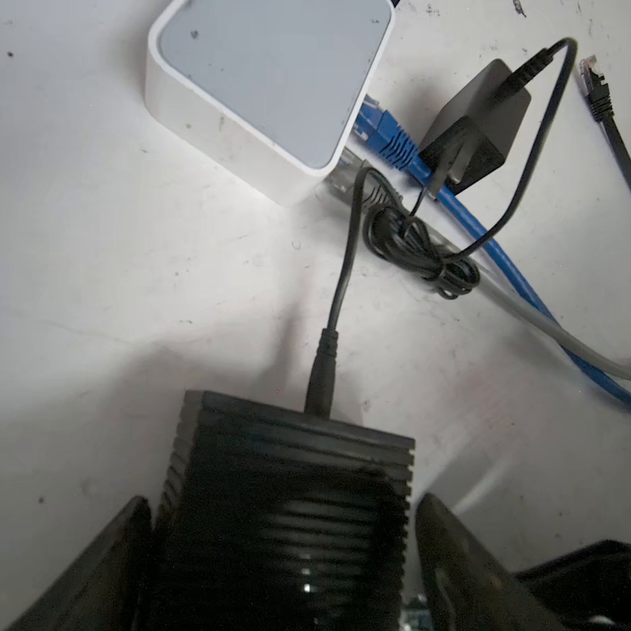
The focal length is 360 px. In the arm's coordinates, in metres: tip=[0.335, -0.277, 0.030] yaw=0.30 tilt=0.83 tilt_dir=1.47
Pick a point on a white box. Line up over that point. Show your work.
White box: at (261, 71)
Where the gripper would land: (278, 512)
Error right in the picture ≈ -0.009 m
Error up in the picture ≈ 0.126 m
Picture right, in the arm's axes = (cos(yaw), sin(yaw)) = (cos(0.30), sin(0.30)) = (0.955, 0.296)
Picture up, in the arm's axes = (-sin(yaw), cos(yaw)) = (-0.296, 0.955)
Move = error right × picture right + error up × picture up = -0.009 × (0.955, 0.296) + 0.126 × (-0.296, 0.955) = (-0.046, 0.118) m
Goal = tip + move = (0.335, -0.277) + (-0.046, 0.118) = (0.289, -0.159) m
Distance to move = √((-0.046)² + 0.118²) = 0.127 m
Lined up before moving (within 0.02 m)? 0.127 ≥ 0.02, so no
